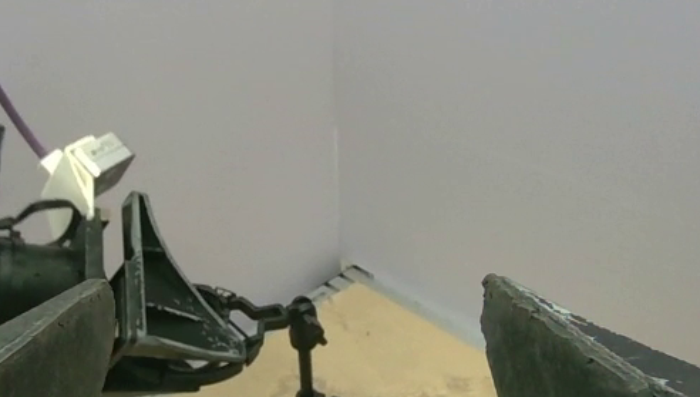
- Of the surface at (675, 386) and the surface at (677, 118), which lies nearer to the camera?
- The surface at (675, 386)
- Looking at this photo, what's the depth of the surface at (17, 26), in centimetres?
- 51.8 cm
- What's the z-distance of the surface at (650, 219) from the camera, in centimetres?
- 57.7 cm
